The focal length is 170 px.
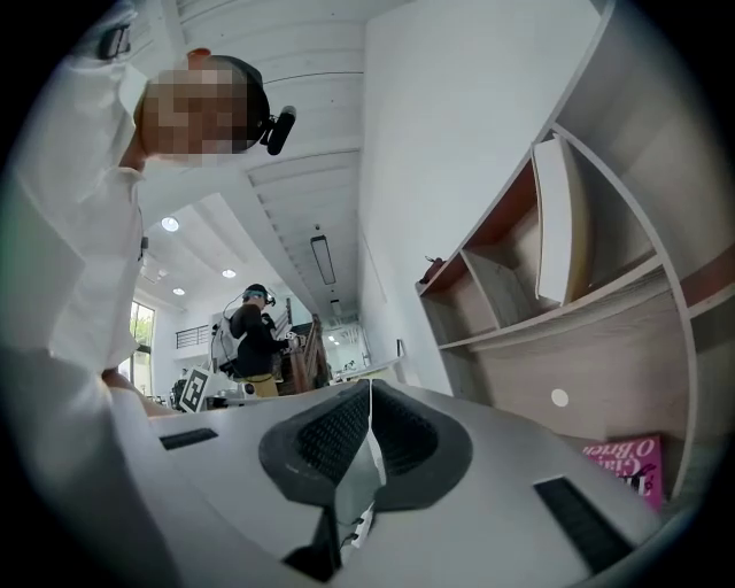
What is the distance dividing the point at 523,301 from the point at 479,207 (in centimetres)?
29.0

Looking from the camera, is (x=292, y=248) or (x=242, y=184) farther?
(x=292, y=248)

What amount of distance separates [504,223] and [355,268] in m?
3.139

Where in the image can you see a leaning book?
(554, 219)

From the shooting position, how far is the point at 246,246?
10.386 feet

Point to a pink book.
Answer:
(626, 461)

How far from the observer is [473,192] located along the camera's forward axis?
1.399 feet

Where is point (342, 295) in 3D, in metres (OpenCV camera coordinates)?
(-0.722, 0.006, 4.364)

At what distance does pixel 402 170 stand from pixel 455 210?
0.464 m

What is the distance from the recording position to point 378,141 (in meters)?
0.945

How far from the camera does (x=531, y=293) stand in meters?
0.331

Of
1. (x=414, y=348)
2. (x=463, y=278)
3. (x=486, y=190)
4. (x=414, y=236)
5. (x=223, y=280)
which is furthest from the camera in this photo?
(x=223, y=280)

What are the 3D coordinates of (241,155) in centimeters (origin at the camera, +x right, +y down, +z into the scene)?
(-106.2, -115.1, 98.5)

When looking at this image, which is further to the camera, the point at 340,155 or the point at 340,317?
the point at 340,317

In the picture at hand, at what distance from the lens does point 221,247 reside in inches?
114.32

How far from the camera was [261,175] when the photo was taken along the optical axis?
1.335m

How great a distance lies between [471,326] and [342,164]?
186.4cm

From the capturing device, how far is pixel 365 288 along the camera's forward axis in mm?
2826

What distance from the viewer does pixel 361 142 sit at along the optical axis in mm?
1182
